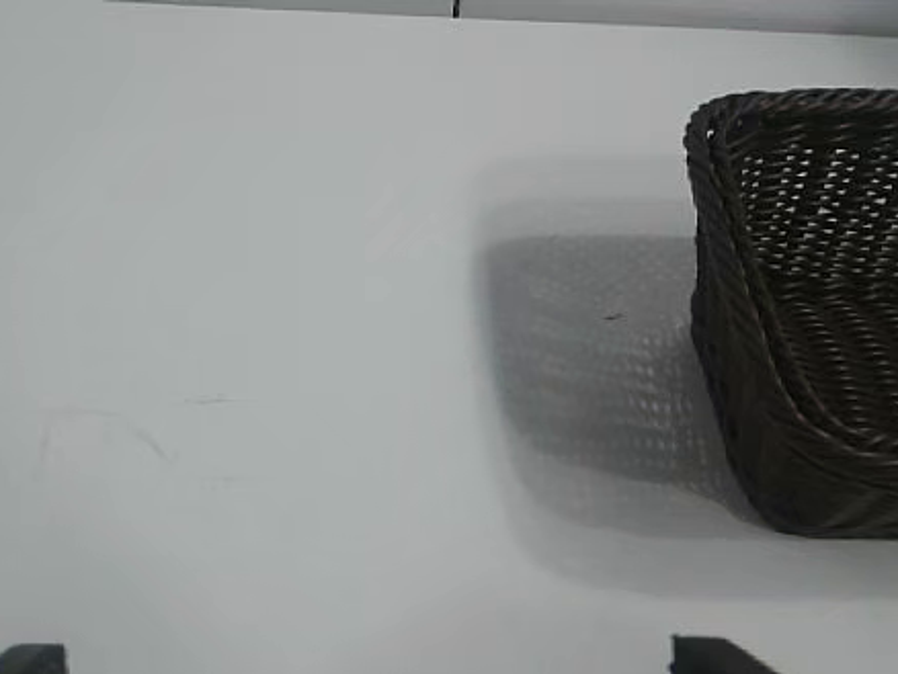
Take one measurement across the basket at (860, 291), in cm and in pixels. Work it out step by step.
Actual size ~ 18.8 cm
Opposite edges: (852, 91), (852, 535)
Size in pixels = 535 - 91 = 444 px
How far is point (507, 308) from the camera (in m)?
0.505
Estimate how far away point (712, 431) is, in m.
0.462
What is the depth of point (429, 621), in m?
0.395
